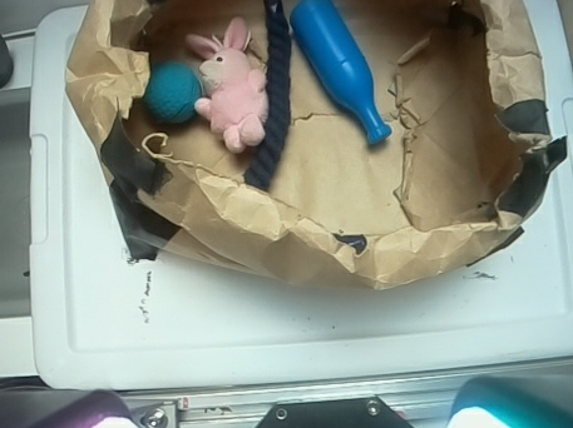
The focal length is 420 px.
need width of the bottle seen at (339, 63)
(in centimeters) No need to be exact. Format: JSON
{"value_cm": 3}
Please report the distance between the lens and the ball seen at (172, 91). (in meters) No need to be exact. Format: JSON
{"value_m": 0.27}
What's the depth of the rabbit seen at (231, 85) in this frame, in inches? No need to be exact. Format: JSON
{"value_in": 10}
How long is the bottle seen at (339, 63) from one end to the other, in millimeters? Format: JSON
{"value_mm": 113}
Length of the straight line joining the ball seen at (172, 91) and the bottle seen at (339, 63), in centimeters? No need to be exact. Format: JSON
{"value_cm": 11}
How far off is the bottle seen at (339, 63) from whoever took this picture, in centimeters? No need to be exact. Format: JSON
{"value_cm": 28}
